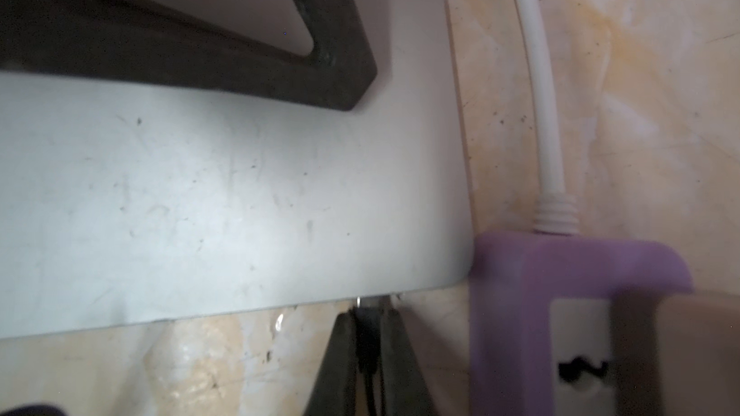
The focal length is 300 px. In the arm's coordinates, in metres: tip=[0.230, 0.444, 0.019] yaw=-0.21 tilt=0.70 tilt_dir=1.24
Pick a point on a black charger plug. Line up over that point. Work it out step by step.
Black charger plug: at (367, 316)
Spot straight below the gripper: (366, 340)
Offset right in the picture ≈ 0.001 m
Offset up in the picture ≈ 0.006 m
Picture right, in the arm's axes = (cos(yaw), sin(yaw)) = (cos(-0.21), sin(-0.21)) = (0.978, -0.208)
Picture up, in the arm's axes = (-sin(yaw), cos(yaw)) = (0.208, 0.978)
Move = offset right × picture right + offset up × picture up = 0.001 × (0.978, -0.208) + 0.006 × (0.208, 0.978) = (0.002, 0.006) m
Target = tip + move = (0.230, 0.444) + (0.002, 0.006) = (0.232, 0.450) m
Length of the move = √(0.002² + 0.006²) = 0.006 m
Lined up before the move (within 0.02 m)? 0.006 < 0.02, so yes
